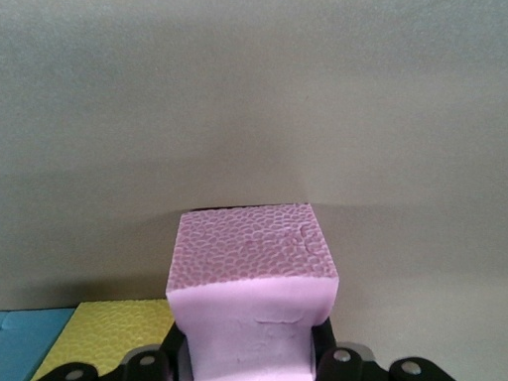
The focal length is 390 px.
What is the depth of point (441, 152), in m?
0.173
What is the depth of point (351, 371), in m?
0.108
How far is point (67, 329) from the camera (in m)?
0.186
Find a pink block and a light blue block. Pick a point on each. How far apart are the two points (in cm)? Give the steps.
Pink block: at (253, 278), depth ≈ 12.5 cm
Light blue block: at (4, 345), depth ≈ 18.1 cm
Gap in the image plane ≈ 13.1 cm
Depth gap = 18.1 − 12.5 = 5.6 cm
Distance = √(gap in the image plane² + depth gap²) = √(13.1² + 5.6²) = 14.2 cm
